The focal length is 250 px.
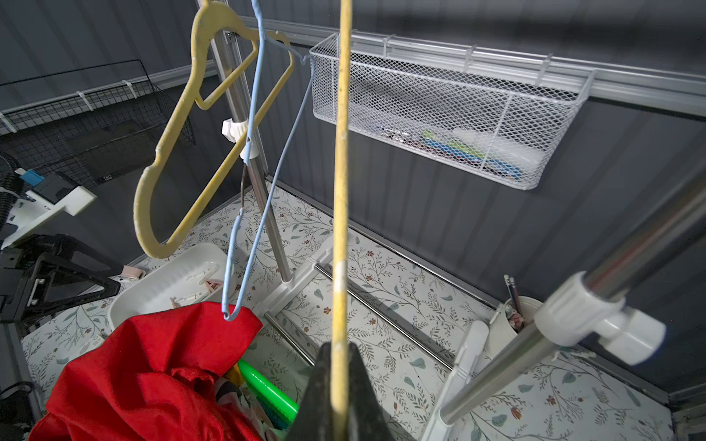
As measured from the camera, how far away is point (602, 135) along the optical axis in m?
0.340

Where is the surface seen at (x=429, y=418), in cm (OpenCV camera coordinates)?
(15.1, 32.6, 42.7)

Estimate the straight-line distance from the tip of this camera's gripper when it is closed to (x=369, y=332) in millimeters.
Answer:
487

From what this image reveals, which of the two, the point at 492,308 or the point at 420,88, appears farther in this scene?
the point at 492,308

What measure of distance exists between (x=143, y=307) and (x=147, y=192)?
534 millimetres

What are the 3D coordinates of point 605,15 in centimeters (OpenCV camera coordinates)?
(30.7, -21.7, 28.6)

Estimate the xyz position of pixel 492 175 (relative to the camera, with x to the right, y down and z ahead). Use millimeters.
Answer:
(206, -53, 337)

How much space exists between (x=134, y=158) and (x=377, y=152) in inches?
21.70

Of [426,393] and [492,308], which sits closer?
[426,393]

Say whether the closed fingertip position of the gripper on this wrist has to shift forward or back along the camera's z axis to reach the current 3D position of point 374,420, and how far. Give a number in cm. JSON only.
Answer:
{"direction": "back", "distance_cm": 3.3}

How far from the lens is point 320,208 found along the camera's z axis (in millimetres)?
839

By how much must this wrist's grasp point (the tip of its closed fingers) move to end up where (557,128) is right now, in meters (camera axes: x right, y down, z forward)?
(0.239, -0.142, 0.178)

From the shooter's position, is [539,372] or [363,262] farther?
[363,262]

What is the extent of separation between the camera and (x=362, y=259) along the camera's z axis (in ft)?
2.231

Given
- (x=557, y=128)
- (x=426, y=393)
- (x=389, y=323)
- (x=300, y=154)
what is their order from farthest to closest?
(x=300, y=154)
(x=389, y=323)
(x=426, y=393)
(x=557, y=128)

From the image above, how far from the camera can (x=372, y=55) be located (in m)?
0.450

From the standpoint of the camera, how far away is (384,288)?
2.018 feet

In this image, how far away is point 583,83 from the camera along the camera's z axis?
11.99 inches

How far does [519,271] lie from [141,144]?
0.884 metres

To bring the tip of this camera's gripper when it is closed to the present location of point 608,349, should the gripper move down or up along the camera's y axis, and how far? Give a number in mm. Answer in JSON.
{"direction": "down", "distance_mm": 24}

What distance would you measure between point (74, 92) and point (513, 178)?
0.852 m

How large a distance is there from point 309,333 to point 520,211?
48.1 centimetres

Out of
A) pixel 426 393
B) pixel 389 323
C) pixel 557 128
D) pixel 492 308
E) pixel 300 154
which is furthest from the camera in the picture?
pixel 300 154

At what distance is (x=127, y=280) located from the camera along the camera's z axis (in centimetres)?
62.1

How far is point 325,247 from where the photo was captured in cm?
65.4

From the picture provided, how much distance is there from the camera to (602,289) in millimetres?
143

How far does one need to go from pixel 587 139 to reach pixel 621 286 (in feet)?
1.055
